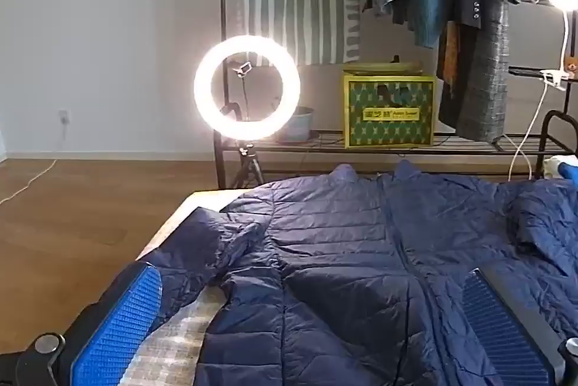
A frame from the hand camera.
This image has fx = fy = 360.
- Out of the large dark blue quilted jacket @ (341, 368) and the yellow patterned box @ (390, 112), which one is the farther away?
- Comparing how far the large dark blue quilted jacket @ (341, 368) and the yellow patterned box @ (390, 112) are from the camera, the farther is the yellow patterned box.
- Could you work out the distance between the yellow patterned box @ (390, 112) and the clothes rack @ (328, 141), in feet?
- Measured in 3D, the distance from the yellow patterned box @ (390, 112) to the clothes rack @ (328, 141) is 0.9 ft.
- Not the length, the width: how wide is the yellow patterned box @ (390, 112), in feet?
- The yellow patterned box @ (390, 112) is roughly 1.1 ft across.
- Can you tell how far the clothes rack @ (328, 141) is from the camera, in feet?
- The distance from the camera to the clothes rack @ (328, 141) is 4.7 ft.
